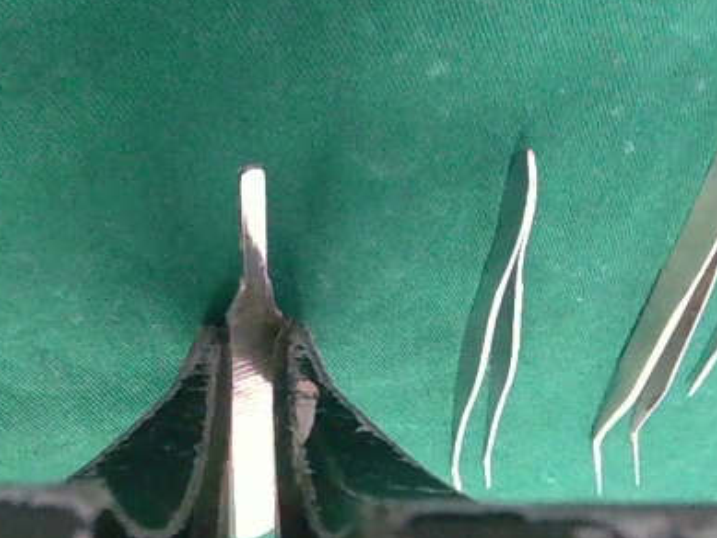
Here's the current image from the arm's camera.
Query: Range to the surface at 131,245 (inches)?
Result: Roughly 4.8 inches from the viewpoint.
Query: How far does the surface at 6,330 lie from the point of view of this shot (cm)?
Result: Approximately 12.6 centimeters.
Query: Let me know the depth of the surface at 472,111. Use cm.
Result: It's roughly 12.9 centimeters from the lens.
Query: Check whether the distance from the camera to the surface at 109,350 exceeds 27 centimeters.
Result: no
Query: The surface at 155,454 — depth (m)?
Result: 0.084 meters from the camera.
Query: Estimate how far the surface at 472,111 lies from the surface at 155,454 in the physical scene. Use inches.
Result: Somewhere around 3.0 inches.
